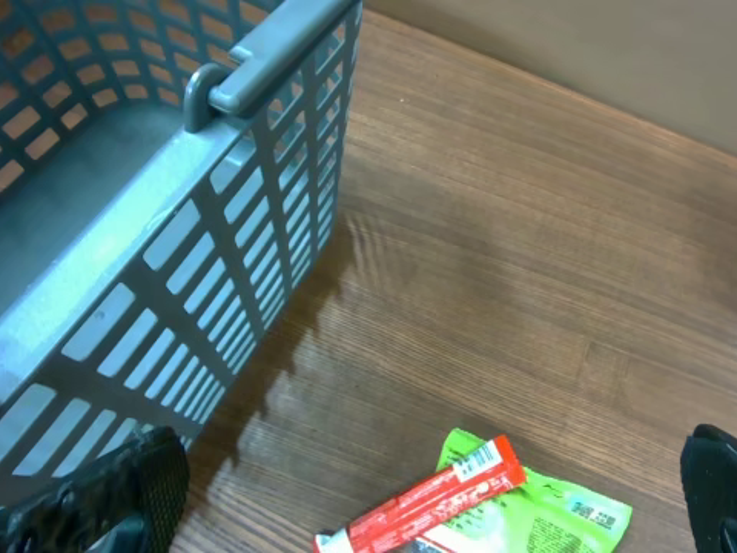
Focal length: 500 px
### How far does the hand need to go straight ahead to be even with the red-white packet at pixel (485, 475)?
17 cm

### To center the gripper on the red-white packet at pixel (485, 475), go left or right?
right

